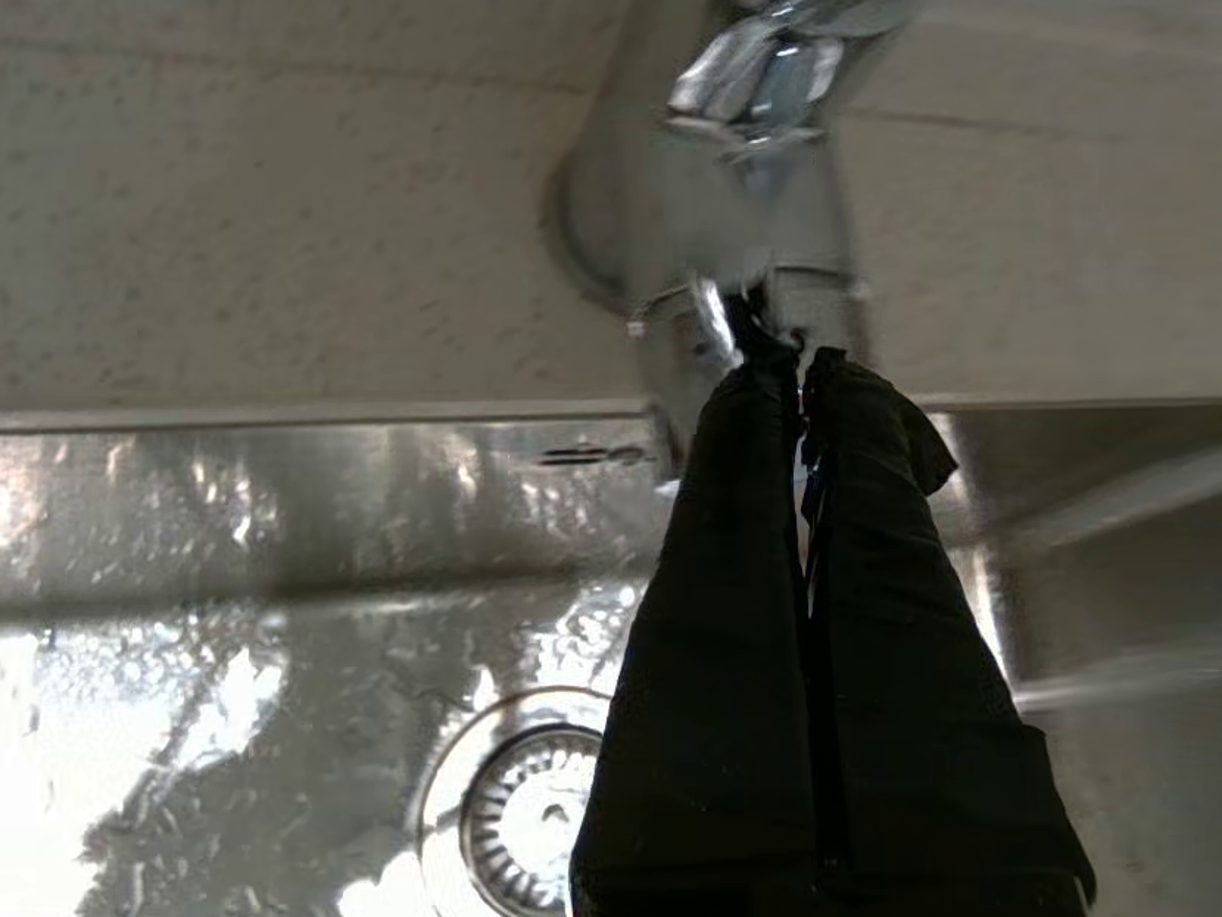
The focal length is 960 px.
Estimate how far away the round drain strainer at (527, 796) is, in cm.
37.4
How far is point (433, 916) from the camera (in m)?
0.375
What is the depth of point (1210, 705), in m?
0.378
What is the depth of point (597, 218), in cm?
22.8
